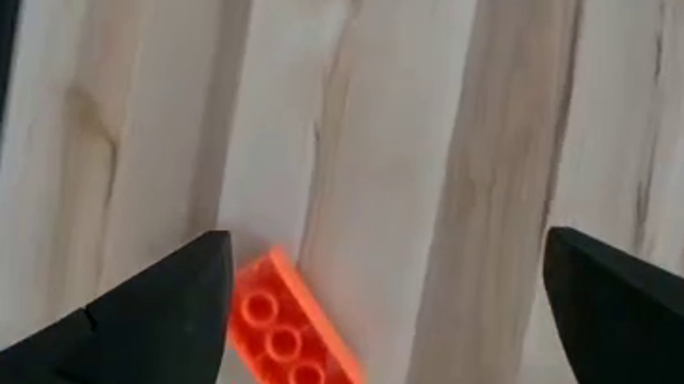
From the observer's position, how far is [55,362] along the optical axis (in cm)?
6.3

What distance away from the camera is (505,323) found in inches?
10.11

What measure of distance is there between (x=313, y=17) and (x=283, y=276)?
0.340 ft

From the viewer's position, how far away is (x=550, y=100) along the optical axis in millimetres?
245

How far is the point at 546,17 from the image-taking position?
0.240 metres

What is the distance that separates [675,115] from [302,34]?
0.155m

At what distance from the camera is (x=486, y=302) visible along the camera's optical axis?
0.839 feet

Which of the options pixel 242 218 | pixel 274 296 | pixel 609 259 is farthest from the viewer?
pixel 242 218

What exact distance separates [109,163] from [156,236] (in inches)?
1.43

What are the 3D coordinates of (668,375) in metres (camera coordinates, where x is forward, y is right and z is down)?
(0.074, 0.039, 0.022)

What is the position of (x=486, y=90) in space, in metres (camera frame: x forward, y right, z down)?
(0.245, 0.059, -0.041)

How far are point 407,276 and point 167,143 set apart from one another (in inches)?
4.48

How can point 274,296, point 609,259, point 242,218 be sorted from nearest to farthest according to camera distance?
1. point 609,259
2. point 274,296
3. point 242,218

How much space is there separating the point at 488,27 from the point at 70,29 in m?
0.172

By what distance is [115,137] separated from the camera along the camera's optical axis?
0.821ft

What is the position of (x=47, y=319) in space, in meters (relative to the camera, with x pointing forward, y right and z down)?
(0.261, -0.126, 0.054)

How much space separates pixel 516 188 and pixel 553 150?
0.021 m

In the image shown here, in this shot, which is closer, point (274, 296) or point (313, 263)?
point (274, 296)

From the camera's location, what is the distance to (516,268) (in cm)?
25.4

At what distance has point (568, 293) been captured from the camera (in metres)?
0.097

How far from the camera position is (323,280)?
257 mm

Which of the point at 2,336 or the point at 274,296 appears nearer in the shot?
the point at 274,296
